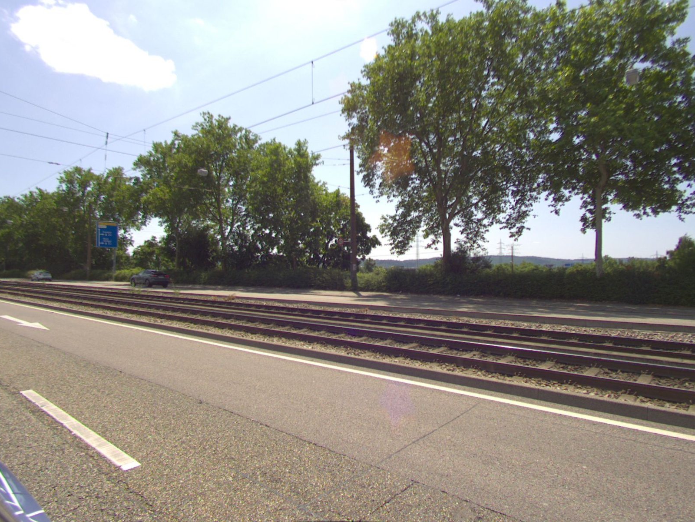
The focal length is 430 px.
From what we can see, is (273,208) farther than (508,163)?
Yes

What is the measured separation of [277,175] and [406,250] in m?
12.3

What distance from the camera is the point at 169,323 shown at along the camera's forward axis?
40.6ft

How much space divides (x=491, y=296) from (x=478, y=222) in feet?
23.4

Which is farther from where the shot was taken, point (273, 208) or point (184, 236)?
point (184, 236)

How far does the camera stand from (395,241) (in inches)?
1257

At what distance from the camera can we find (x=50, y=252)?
73832 mm

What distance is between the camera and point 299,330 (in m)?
11.4

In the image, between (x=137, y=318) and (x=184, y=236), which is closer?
(x=137, y=318)

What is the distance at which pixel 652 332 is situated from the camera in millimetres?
9887

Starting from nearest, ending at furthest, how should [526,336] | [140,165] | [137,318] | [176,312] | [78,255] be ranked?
1. [526,336]
2. [137,318]
3. [176,312]
4. [140,165]
5. [78,255]

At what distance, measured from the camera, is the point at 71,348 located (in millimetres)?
8131

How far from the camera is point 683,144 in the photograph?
69.9 ft

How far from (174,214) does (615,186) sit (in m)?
39.0

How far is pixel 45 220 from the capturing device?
6173 centimetres

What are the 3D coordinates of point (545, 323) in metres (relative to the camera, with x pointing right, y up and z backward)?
(5.30, -1.64, -11.63)

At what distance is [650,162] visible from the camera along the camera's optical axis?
73.1 ft

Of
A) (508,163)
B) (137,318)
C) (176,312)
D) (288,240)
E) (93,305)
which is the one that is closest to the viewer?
(137,318)

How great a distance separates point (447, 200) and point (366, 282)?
26.2ft

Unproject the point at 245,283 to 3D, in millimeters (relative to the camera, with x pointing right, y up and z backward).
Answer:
(-9303, -2015, -39571)

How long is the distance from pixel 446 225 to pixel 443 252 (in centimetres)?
181

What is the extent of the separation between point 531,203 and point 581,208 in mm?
3266

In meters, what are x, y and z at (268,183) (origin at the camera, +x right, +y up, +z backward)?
(-6.40, 6.12, -35.18)
